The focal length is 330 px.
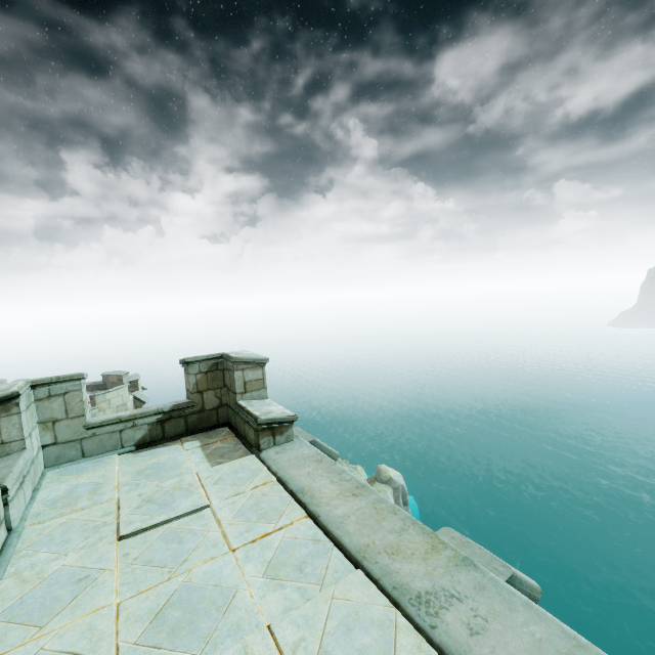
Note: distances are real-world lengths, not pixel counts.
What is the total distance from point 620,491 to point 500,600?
6047cm

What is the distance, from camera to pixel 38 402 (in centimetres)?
477

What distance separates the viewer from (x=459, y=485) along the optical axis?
46.6 metres

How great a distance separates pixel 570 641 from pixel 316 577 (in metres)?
1.78

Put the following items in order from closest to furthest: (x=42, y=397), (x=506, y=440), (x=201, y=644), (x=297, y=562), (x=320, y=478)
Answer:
(x=201, y=644) → (x=297, y=562) → (x=320, y=478) → (x=42, y=397) → (x=506, y=440)

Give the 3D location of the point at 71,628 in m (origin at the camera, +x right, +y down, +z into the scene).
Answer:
(-1.89, 2.22, 2.41)

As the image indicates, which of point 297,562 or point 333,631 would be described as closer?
point 333,631

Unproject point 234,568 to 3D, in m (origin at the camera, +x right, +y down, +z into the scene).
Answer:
(-0.82, 2.13, 2.90)

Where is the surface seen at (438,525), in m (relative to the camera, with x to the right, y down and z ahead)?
(13.39, 23.89, 39.50)

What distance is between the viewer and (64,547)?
328cm

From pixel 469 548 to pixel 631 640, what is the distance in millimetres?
51077

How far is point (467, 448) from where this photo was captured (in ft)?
224

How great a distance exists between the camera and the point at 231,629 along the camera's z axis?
2.36 metres

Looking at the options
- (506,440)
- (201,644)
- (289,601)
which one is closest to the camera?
(201,644)

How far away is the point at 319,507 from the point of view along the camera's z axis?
3.58 meters

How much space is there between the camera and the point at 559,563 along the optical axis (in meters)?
36.0

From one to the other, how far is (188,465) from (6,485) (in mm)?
1940

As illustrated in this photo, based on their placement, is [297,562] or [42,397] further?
[42,397]

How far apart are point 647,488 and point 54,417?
6778 cm

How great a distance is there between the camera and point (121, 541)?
3.33 meters

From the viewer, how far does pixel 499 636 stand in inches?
84.9

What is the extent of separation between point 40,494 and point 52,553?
1.42 m

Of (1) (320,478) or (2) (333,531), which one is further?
(1) (320,478)
